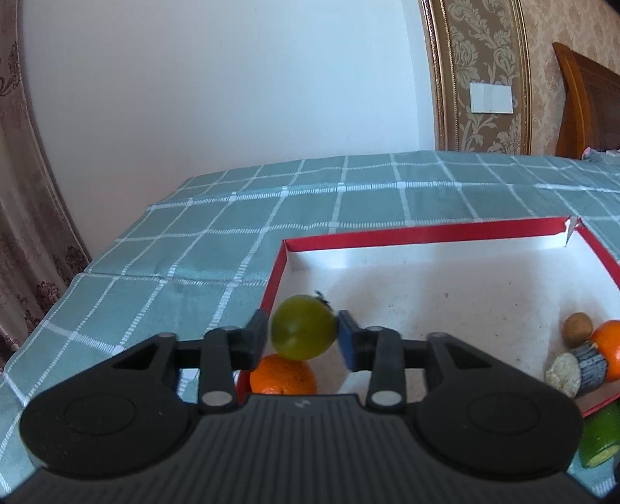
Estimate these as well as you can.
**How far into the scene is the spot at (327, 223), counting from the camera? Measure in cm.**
The spot at (327, 223) sits about 34.8 cm away.

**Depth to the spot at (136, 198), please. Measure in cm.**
78.4 cm, roughly.

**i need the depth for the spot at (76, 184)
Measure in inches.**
That's 28.5 in.

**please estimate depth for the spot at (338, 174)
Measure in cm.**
That's 48.4 cm.

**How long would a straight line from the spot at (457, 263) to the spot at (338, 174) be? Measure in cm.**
Straight line: 29.3 cm.

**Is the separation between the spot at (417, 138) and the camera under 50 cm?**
nope

